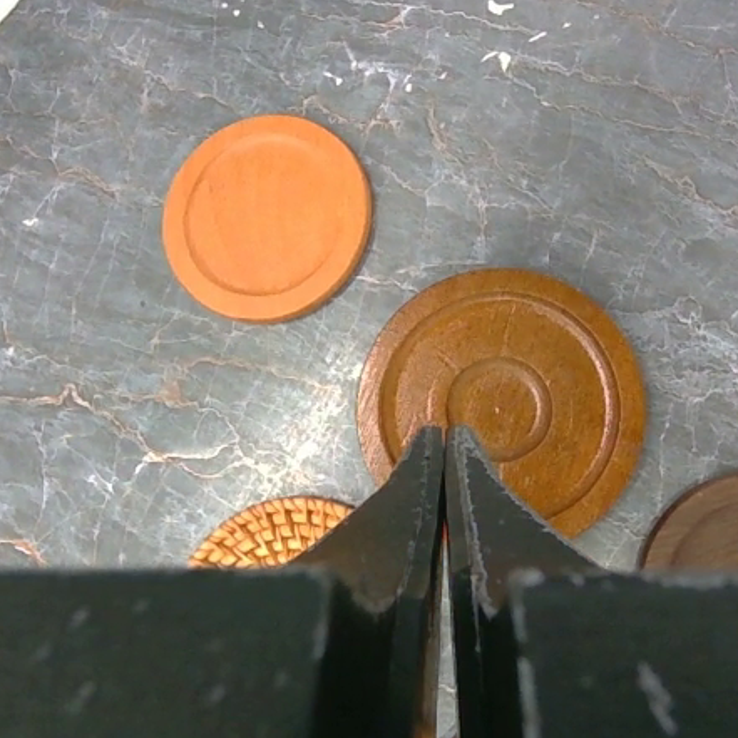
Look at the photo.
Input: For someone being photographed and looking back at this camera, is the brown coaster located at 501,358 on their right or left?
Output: Left
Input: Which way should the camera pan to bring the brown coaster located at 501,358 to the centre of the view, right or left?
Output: Right
